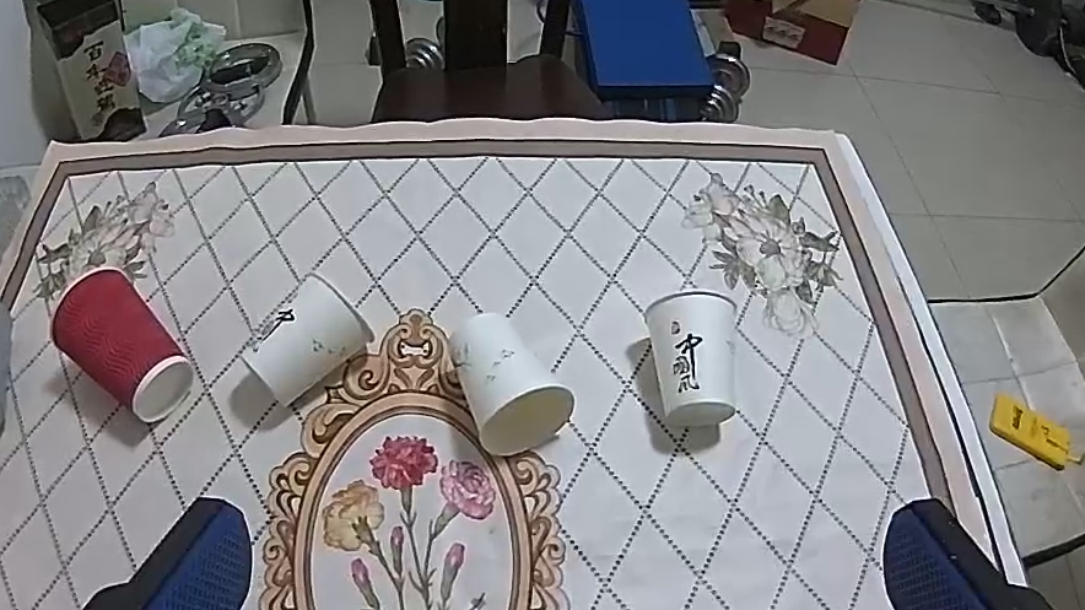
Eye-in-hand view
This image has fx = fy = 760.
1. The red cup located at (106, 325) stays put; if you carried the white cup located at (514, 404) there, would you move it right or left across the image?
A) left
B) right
A
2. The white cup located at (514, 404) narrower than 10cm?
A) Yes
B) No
A
